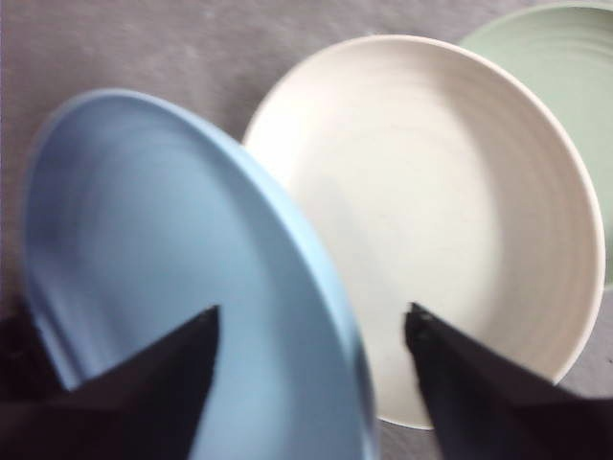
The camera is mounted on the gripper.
Which one's further back, the blue plate near x=145, y=240 or pixel x=447, y=264?
a: the blue plate near x=145, y=240 b: pixel x=447, y=264

b

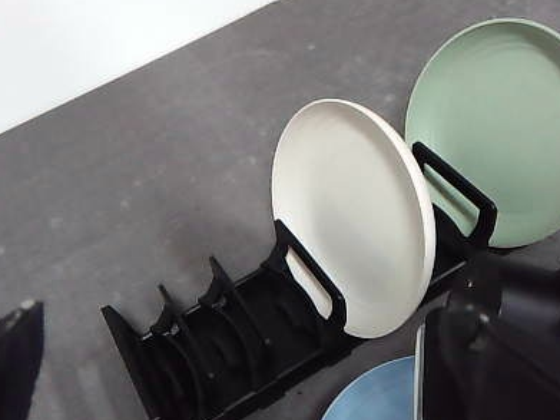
Which one's further back, pixel x=285, y=416 or pixel x=460, y=293?
a: pixel x=285, y=416 b: pixel x=460, y=293

a

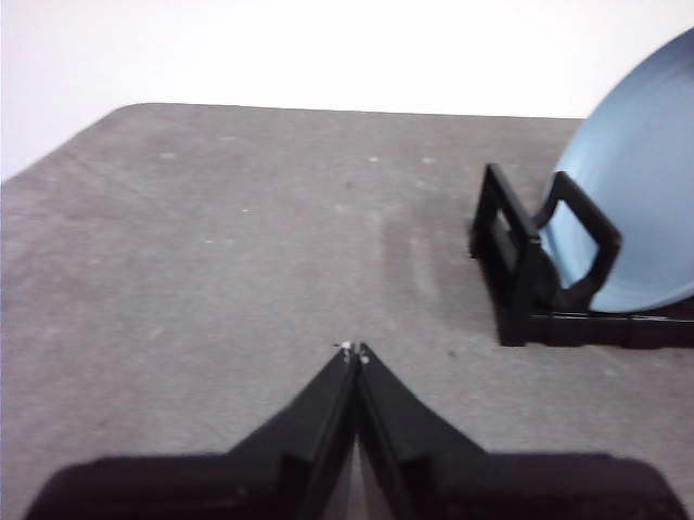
Which one's further back, pixel x=331, y=421 or the bench near x=217, y=271?
a: pixel x=331, y=421 b: the bench near x=217, y=271

b

